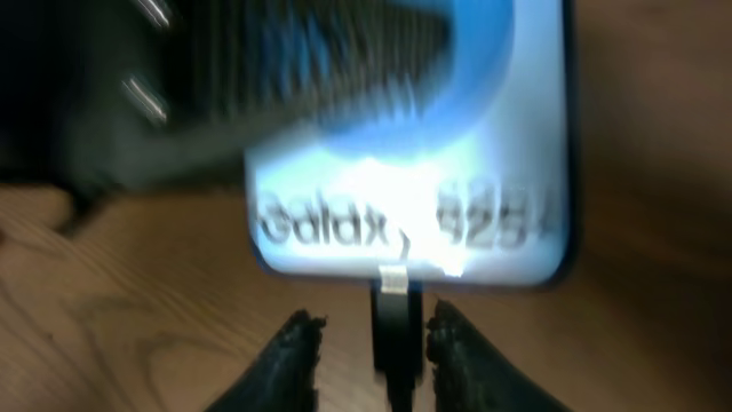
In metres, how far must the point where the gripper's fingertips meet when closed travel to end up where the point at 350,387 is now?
0.215

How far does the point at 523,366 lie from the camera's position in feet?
0.855

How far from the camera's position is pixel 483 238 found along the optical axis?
0.074m

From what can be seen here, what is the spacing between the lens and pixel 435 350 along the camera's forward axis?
7.7cm

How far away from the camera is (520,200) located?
72mm

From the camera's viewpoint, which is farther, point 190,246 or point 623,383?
point 190,246

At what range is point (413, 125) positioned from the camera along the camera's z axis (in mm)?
75

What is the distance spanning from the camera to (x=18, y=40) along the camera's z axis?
0.262ft

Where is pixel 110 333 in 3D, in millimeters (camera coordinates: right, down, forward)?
(-242, 124, 353)

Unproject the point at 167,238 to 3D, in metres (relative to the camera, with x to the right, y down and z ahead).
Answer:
(-0.201, 0.035, 0.381)

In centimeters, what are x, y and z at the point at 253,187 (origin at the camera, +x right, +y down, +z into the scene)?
(-2.5, -0.4, 8.5)

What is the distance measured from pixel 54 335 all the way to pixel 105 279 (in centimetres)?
7.0

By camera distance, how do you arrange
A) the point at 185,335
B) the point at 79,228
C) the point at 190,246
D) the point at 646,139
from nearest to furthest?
the point at 646,139 < the point at 185,335 < the point at 190,246 < the point at 79,228

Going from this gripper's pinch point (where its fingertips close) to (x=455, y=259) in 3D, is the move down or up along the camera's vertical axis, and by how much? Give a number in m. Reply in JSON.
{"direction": "up", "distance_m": 0.024}

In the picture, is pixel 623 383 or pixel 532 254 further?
pixel 623 383

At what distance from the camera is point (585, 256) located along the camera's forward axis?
0.279 m

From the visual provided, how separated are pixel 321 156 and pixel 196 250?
0.331m

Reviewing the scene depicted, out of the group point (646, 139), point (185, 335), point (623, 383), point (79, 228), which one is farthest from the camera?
point (79, 228)

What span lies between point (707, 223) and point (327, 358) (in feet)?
0.987

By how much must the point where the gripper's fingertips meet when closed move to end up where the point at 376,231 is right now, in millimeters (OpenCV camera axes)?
(3, -29, -15)

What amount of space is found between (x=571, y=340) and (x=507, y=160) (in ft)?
0.806

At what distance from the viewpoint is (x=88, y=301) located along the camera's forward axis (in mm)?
374

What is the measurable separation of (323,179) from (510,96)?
41mm

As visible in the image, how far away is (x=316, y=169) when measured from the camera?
8.0cm

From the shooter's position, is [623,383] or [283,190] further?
[623,383]

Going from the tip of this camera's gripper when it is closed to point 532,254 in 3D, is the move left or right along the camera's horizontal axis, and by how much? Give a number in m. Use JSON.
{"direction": "right", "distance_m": 0.034}

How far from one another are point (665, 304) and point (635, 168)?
0.107m
